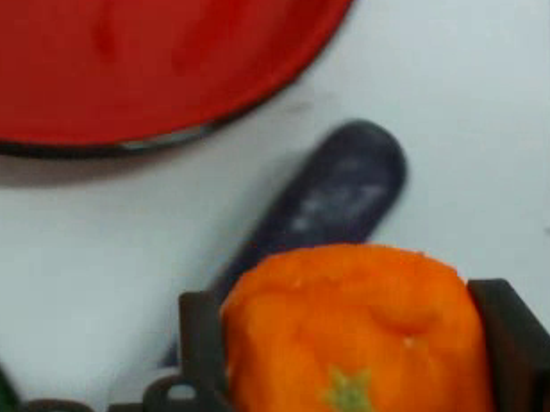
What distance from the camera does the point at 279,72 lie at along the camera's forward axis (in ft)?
1.25

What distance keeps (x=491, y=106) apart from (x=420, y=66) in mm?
32

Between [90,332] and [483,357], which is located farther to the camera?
[90,332]

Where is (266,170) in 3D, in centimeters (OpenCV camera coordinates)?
(-0.3, -1.3, 40.1)

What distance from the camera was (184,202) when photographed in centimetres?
38.8

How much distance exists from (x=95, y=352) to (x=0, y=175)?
7.4 cm

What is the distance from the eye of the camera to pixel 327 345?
0.17 metres

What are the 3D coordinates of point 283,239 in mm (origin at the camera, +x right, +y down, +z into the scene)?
(3, 11, 348)

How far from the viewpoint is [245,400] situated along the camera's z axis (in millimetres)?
173

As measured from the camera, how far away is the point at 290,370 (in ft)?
0.56

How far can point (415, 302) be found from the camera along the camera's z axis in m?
0.18

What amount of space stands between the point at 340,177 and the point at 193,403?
0.22 m

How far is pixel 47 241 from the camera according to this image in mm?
369

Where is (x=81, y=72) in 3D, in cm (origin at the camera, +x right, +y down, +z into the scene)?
(-7.2, -5.0, 39.7)

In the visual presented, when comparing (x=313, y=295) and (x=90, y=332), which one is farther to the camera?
(x=90, y=332)

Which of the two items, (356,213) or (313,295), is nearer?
(313,295)

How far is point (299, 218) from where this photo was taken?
0.35 meters

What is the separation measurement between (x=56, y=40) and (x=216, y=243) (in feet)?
0.33

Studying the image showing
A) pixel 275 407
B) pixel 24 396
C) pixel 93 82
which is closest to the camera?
pixel 275 407

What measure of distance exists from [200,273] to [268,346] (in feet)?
0.67

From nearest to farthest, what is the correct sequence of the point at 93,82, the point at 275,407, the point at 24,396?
the point at 275,407 → the point at 24,396 → the point at 93,82

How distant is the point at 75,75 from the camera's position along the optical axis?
15.59 inches

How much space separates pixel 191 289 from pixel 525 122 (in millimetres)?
154
